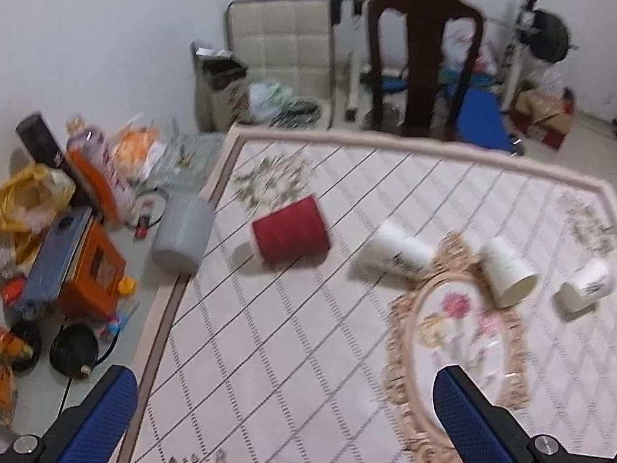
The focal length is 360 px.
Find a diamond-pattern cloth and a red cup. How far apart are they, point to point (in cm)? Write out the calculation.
Diamond-pattern cloth: pixel (268, 373), depth: about 45.7 cm
Red cup: pixel (291, 233), depth: about 50.3 cm
Offset in the image plane: about 18.9 cm
Depth offset = 50.3 - 45.7 = 4.6 cm
Straight-line distance = sqrt(offset in the image plane^2 + depth offset^2) = sqrt(18.9^2 + 4.6^2) = 19.5 cm
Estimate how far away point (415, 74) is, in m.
1.096
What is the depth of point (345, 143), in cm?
70.4
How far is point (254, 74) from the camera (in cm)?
133.7
